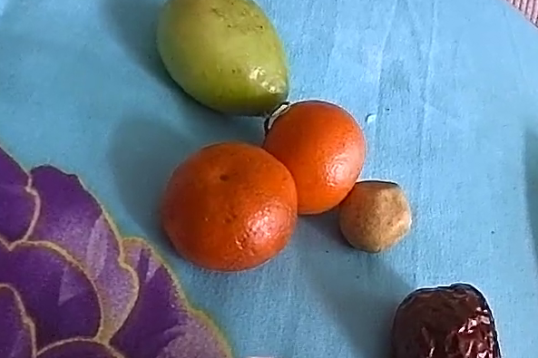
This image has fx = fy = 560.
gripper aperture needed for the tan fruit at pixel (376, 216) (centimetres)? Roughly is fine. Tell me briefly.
Somewhere near 2 cm.
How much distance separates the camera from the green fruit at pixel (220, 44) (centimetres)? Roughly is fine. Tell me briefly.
17 cm, roughly.
